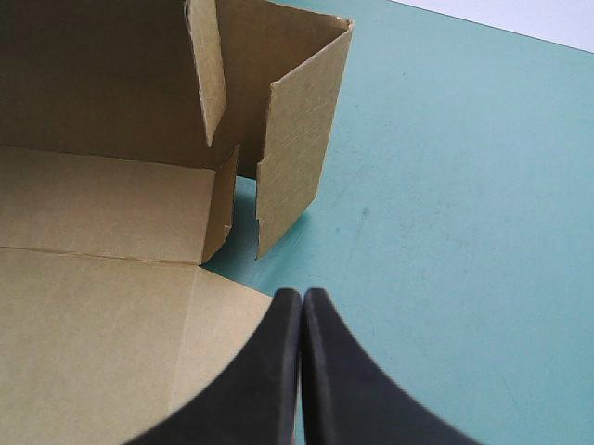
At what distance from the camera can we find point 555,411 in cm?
38.8

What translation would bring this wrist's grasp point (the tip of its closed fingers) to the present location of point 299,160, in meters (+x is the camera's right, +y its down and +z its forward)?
(0.001, -0.064, 0.239)

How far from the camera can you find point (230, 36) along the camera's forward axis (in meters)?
0.323

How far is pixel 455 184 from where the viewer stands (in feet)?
1.644

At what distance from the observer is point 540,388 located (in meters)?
0.396

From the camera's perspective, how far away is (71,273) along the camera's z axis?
0.394 m

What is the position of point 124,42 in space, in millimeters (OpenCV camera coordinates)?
(-119, -111, 321)

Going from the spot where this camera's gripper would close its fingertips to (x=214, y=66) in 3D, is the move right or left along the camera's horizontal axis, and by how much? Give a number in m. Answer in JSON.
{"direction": "left", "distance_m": 0.059}

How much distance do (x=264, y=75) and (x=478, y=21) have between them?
44.8 cm

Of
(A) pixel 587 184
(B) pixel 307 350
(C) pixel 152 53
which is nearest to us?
(B) pixel 307 350

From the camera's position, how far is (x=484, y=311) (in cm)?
42.7

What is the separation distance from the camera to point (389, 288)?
42.9 cm

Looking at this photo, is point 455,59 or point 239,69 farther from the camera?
point 455,59

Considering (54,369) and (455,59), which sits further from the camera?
(455,59)

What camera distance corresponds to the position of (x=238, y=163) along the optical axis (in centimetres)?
43.7

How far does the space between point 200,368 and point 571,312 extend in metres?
0.343

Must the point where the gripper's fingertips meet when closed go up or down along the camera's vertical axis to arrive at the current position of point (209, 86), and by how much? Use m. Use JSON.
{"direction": "up", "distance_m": 0.111}

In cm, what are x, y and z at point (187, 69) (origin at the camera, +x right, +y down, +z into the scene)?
(-8.1, -9.8, 34.1)

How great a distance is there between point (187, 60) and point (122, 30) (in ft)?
0.154

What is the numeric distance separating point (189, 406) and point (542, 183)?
0.534 meters

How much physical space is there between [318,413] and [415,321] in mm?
369

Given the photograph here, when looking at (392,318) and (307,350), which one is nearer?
(307,350)

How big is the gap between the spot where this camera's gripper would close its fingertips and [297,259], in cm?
31.4

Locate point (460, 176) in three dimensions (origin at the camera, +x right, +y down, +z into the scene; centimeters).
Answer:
(18.2, -2.7, 50.8)

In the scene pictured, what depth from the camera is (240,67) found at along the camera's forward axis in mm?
343

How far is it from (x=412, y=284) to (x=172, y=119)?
26.5 centimetres

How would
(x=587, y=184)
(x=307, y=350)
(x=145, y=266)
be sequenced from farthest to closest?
(x=587, y=184)
(x=145, y=266)
(x=307, y=350)
